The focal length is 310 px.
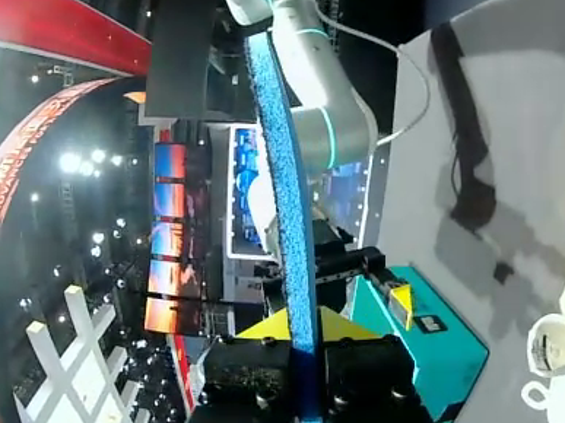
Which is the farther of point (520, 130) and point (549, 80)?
point (520, 130)

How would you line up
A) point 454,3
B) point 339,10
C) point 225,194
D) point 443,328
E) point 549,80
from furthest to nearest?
point 225,194 > point 339,10 > point 454,3 > point 443,328 > point 549,80

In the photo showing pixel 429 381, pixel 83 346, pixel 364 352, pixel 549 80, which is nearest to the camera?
pixel 364 352

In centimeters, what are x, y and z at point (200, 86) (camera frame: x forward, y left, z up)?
(210.9, 62.7, 90.8)

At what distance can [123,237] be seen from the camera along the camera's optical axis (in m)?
6.18

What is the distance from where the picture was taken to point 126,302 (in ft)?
20.20

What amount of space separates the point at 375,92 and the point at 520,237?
2018mm

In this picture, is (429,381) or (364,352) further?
(429,381)

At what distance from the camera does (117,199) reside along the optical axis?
602.1 centimetres

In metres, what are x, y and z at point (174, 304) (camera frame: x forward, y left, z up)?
(6.617, 2.523, -2.126)

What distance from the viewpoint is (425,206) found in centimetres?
67.6

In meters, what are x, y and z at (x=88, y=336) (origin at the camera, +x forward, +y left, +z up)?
(4.240, 3.399, -2.144)

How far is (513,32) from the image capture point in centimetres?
33.2

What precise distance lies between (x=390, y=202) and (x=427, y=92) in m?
0.36

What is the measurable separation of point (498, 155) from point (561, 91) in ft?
0.55

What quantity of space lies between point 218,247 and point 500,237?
20.962ft

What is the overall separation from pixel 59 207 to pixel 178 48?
3849 millimetres

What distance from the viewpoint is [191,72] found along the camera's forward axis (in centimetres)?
207.2

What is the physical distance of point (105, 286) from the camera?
556.2 centimetres

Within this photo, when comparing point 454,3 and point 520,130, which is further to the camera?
point 454,3

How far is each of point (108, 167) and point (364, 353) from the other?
6.42m

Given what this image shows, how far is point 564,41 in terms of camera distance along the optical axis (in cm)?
23.0

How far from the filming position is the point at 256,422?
0.07 m
